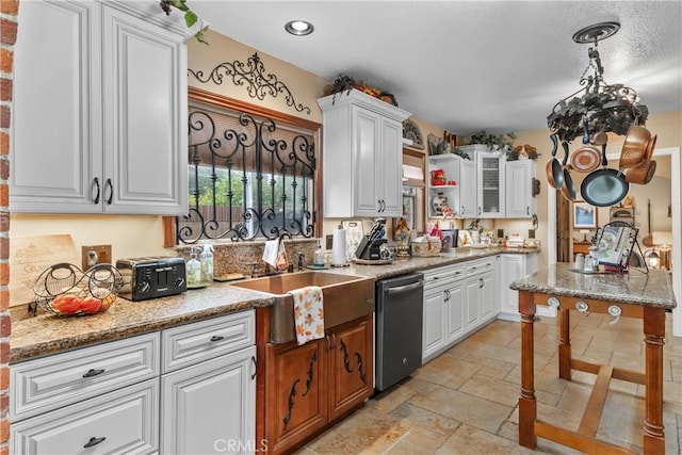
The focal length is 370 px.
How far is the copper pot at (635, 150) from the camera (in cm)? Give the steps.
Endpoints: (641, 126), (629, 168)
True span ≈ 27.2 cm
Span in pixels = √((641 - 629)² + (168 - 126)²) = 44 px
Depth = focal length × true span / span in pixels = 370 × 27.2 / 44 = 228.7 cm
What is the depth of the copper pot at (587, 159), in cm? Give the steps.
Endpoints: (570, 159), (601, 159)
True span ≈ 21.7 cm
Span in pixels = 601 - 570 = 31 px
Depth = focal length × true span / span in pixels = 370 × 21.7 / 31 = 259.0 cm
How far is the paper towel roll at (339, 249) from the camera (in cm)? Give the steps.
Endpoints: (339, 228), (339, 266)
True span ≈ 32.3 cm
Span in pixels = 266 - 228 = 38 px
Depth = focal length × true span / span in pixels = 370 × 32.3 / 38 = 314.5 cm
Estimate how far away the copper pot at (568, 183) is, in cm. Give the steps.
Endpoints: (563, 166), (573, 201)
True span ≈ 28.4 cm
Span in pixels = √((573 - 563)² + (201 - 166)²) = 36 px
Depth = focal length × true span / span in pixels = 370 × 28.4 / 36 = 291.9 cm
